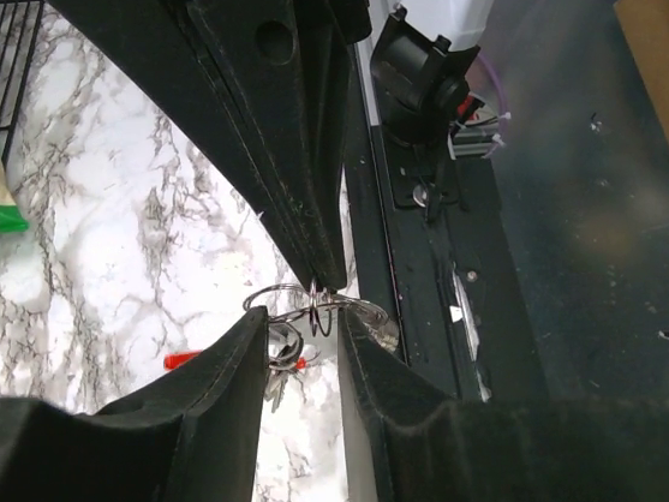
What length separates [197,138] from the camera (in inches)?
4.60

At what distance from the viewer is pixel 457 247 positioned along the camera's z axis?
1.593 feet

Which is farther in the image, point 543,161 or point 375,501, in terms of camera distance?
point 543,161

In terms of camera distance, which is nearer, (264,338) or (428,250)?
(264,338)

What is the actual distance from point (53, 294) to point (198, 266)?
144 mm

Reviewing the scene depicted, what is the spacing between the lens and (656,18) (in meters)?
0.54

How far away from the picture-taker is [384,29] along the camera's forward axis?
0.41m

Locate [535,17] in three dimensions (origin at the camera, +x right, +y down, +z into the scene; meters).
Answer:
(0.262, -0.306, 0.623)

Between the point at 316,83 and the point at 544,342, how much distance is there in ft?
1.31

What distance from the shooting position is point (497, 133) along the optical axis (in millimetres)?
539

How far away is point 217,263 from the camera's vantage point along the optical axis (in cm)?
47.2

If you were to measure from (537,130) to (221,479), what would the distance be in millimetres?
560

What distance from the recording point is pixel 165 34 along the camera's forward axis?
0.319 ft

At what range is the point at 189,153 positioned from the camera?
52.2 centimetres

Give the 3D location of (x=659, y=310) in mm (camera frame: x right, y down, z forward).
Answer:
(322, 59, 469)

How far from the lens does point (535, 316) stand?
18.15 inches

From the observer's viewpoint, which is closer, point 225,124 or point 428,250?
point 225,124

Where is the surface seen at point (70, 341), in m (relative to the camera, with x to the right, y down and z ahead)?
(-0.250, 0.086, 0.434)

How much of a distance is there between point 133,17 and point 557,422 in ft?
0.33

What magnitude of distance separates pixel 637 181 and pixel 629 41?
0.19 meters

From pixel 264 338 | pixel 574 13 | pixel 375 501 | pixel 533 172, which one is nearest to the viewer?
pixel 375 501

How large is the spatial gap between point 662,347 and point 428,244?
9.55 inches

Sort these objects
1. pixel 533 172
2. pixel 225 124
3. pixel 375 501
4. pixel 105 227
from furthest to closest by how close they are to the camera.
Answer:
pixel 533 172
pixel 105 227
pixel 225 124
pixel 375 501
